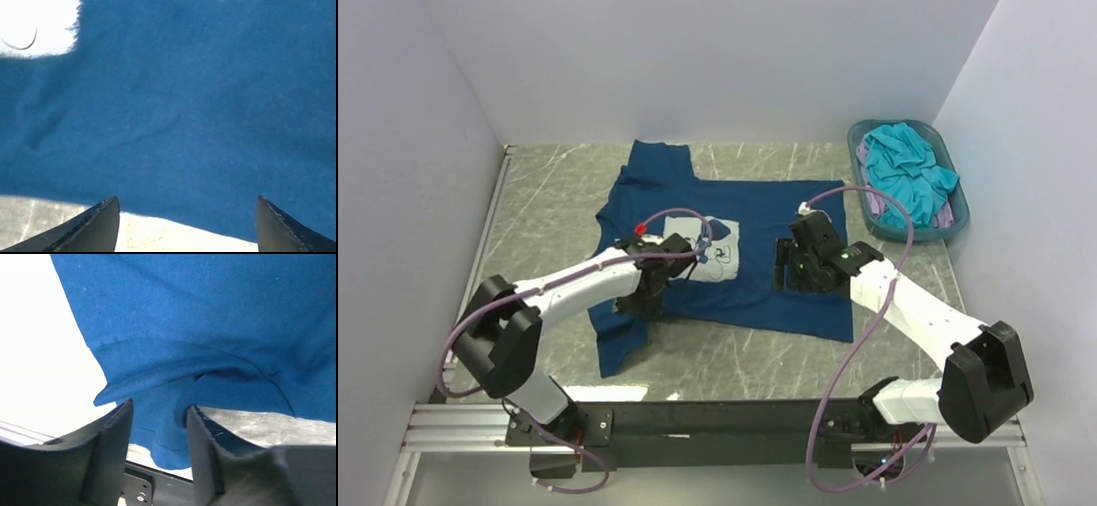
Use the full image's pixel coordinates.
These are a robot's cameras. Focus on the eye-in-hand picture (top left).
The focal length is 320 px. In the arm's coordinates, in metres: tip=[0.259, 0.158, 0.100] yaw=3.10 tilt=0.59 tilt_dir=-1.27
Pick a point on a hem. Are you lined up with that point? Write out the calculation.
Hem: pixel (174, 212)
Where the gripper would land: (218, 153)
Error right in the image: about -0.034 m
Error up in the image: about -0.051 m
Image right, in the arm's axes = (cos(yaw), sin(yaw)) = (cos(3.10), sin(3.10)) = (-0.999, 0.042)
Image up, in the arm's axes = (-sin(yaw), cos(yaw)) = (-0.042, -0.999)
Move = error right * image right + error up * image up = -0.034 * (-0.999, 0.042) + (-0.051) * (-0.042, -0.999) = (0.036, 0.050) m
Target = tip + move = (0.259, 0.158) + (0.036, 0.050) = (0.295, 0.208) m
Length of the move = sqrt(0.036^2 + 0.050^2) = 0.062 m
Lined up (within 0.02 m)? 0.062 >= 0.02, so no
